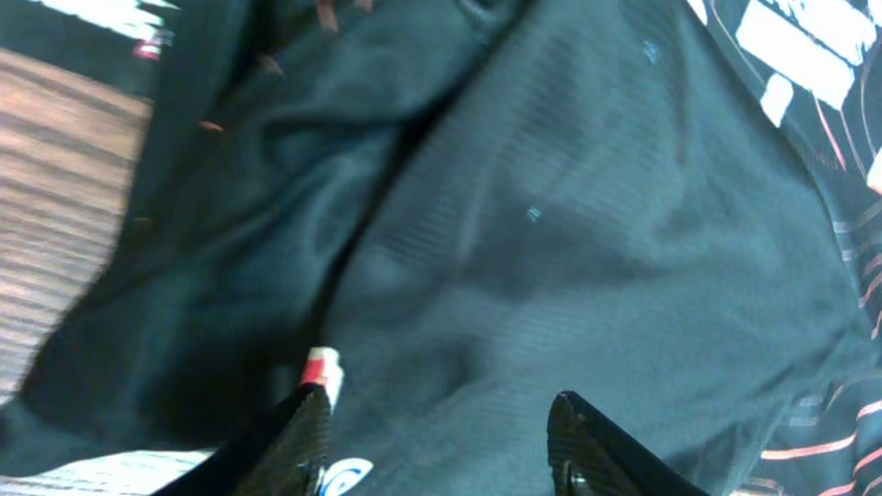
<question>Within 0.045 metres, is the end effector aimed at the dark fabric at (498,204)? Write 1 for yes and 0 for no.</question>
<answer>1</answer>
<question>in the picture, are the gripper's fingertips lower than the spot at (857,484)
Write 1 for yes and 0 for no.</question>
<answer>0</answer>
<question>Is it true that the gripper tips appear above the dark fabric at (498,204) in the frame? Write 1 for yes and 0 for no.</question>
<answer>0</answer>
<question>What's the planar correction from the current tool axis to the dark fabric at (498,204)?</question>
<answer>0.016 metres to the right / 0.029 metres up</answer>
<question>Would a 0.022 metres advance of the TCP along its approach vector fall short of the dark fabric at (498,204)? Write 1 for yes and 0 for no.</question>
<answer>1</answer>
